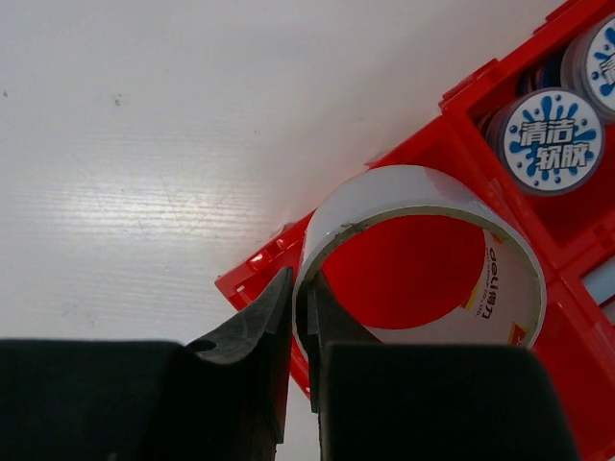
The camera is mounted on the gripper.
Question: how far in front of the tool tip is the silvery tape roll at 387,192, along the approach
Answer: I'd say 1.1 centimeters.

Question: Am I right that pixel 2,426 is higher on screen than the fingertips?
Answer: No.

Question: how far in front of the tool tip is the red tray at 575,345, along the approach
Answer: I'd say 1.6 centimeters.

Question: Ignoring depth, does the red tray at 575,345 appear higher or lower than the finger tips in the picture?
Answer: In the picture, the red tray at 575,345 appears lower than the finger tips.

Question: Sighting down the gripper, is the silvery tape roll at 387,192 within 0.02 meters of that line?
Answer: No.

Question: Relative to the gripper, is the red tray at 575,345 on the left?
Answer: No.

